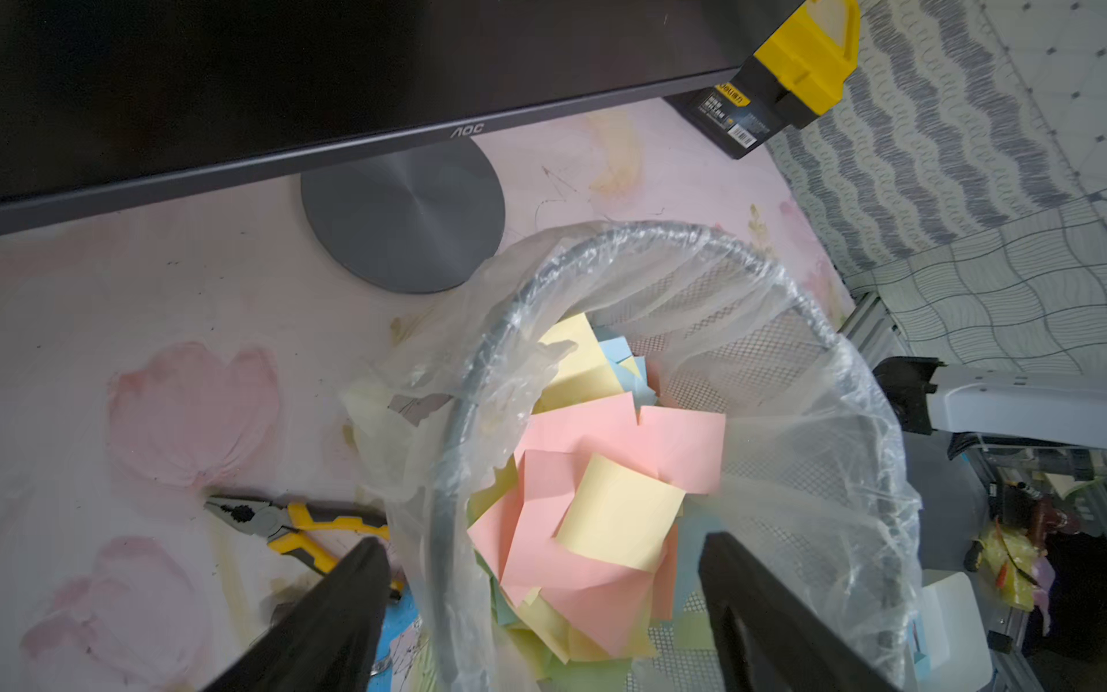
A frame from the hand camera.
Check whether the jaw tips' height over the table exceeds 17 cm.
yes
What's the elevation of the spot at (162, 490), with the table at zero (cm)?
0.0 cm
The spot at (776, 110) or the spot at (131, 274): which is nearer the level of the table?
the spot at (131, 274)
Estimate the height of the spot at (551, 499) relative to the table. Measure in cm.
18.1 cm
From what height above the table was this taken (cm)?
39.1 cm
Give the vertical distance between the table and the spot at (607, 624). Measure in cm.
15.8 cm
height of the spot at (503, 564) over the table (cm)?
16.0 cm
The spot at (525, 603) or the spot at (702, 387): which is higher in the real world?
the spot at (702, 387)
